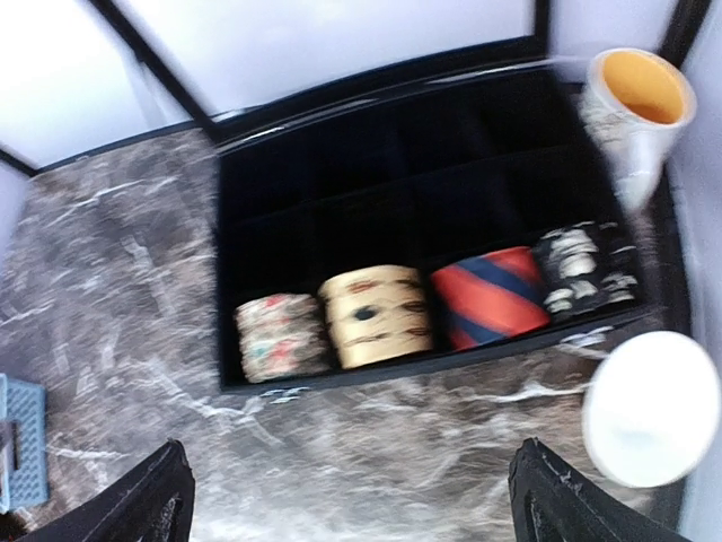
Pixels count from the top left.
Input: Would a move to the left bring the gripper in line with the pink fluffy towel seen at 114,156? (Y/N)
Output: This image doesn't seem to have a pink fluffy towel in it.
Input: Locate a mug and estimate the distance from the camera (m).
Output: 637,102, 0.249 m
